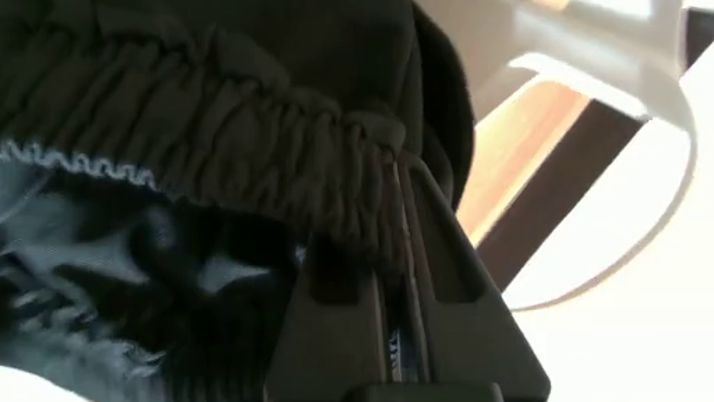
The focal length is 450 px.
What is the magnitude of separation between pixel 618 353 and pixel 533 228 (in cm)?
19.7

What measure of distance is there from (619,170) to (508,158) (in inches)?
5.53

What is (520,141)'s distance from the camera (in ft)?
2.119

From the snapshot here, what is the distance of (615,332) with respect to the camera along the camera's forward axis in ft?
1.782

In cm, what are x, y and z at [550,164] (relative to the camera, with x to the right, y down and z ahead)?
(28.7, -5.6, 67.8)

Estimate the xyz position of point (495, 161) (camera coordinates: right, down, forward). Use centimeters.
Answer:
(19.6, -5.7, 64.5)

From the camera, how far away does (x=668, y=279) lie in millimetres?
519

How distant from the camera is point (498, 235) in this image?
27.91 inches

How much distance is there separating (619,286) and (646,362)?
0.087 meters

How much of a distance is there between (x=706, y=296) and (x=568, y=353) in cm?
16.4

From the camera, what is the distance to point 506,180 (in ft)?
2.201

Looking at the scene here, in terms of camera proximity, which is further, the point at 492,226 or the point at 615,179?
the point at 492,226

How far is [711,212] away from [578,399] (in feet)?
0.855

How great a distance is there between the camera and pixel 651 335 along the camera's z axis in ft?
1.682

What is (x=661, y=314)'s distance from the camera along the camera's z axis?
0.512 metres

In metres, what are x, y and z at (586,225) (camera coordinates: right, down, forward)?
(0.306, 0.032, 0.613)

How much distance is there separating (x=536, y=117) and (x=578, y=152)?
84mm

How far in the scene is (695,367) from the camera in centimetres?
47.3

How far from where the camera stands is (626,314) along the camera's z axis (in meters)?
0.540
